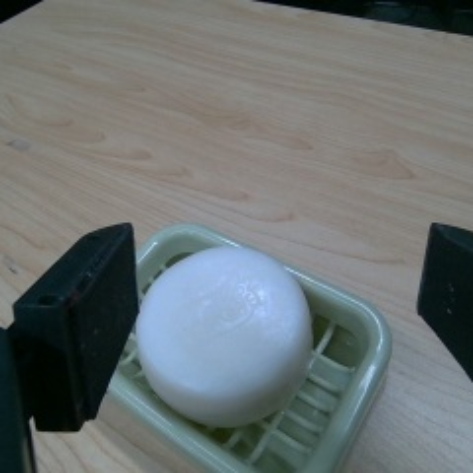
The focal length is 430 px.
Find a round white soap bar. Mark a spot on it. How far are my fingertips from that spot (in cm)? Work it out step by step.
Where the fingertips would meet: at (277, 261), depth: about 11.2 cm
Round white soap bar: at (221, 320), depth: about 15.4 cm
Forward = object depth - fingertip depth = 15.4 - 11.2 = 4.2 cm
Right of the fingertips: about -1.7 cm
Down from the fingertips: about 2.4 cm
Straight-line distance = sqrt(forward^2 + right^2 + down^2) = sqrt(4.2^2 + (-1.7)^2 + 2.4^2) = 5.1 cm
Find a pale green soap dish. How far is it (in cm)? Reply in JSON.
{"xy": [300, 438], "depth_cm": 15.5}
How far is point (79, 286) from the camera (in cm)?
7.1
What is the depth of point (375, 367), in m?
0.15
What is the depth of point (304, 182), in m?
0.27
